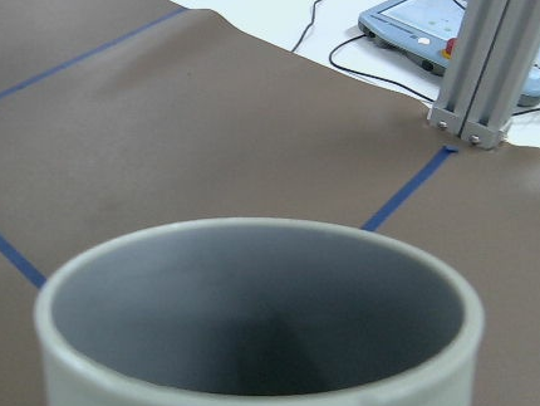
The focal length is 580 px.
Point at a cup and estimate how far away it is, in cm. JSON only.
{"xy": [235, 348], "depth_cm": 15.5}
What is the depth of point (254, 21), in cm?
96.3
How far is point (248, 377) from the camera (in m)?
0.156
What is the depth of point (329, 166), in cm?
53.3
